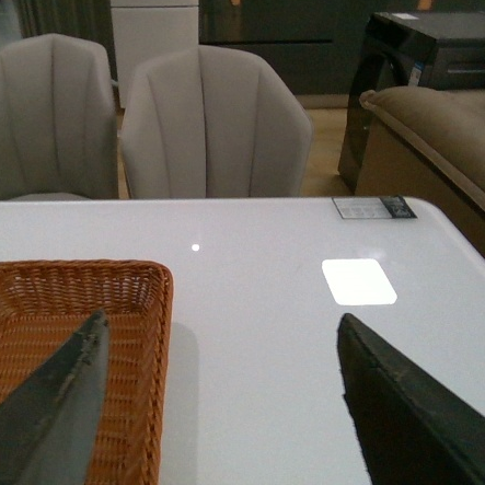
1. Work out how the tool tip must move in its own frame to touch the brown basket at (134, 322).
7.2 centimetres left / 28.6 centimetres down / 31.4 centimetres forward
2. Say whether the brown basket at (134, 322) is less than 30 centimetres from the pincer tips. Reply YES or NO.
NO
